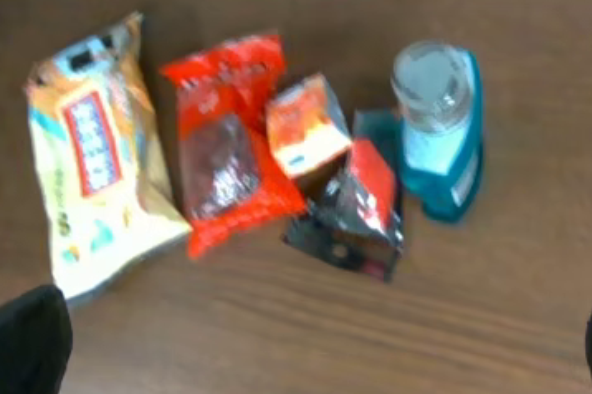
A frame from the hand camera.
> If a visual-servo error is the bottle at (435, 68)'s pixel position minus the yellow wet-wipe pack's, does the x part of that error point right or left?
Right
> Is the list [the bottle at (435, 68), the yellow wet-wipe pack] already sorted by image x from smallest to largest, with x growing rightward?
No
> If a ripple spread out evenly in all directions from the camera, which object would it pass first, the yellow wet-wipe pack or the bottle at (435, 68)?
The bottle
> If a cord tied at the lens exactly reached the yellow wet-wipe pack, would it be too short for the bottle at (435, 68)?
No
